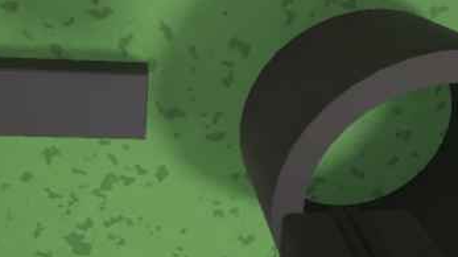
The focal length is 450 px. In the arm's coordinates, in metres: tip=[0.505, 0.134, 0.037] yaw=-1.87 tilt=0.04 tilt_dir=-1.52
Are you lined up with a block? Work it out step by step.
Block: at (50, 98)
Where the gripper would land: (292, 159)
Offset right in the picture ≈ -0.072 m
Offset up in the picture ≈ 0.007 m
Picture right, in the arm's axes = (cos(yaw), sin(yaw)) = (cos(-1.87), sin(-1.87)) = (-0.295, -0.956)
Picture up, in the arm's axes = (-sin(yaw), cos(yaw)) = (0.956, -0.295)
Move = offset right × picture right + offset up × picture up = -0.072 × (-0.295, -0.956) + 0.007 × (0.956, -0.295) = (0.028, 0.067) m
Target = tip + move = (0.505, 0.134) + (0.028, 0.067) = (0.533, 0.201) m
Distance to move = √(0.028² + 0.067²) = 0.073 m
Lined up (within 0.02 m)? 0.073 ≥ 0.02, so no
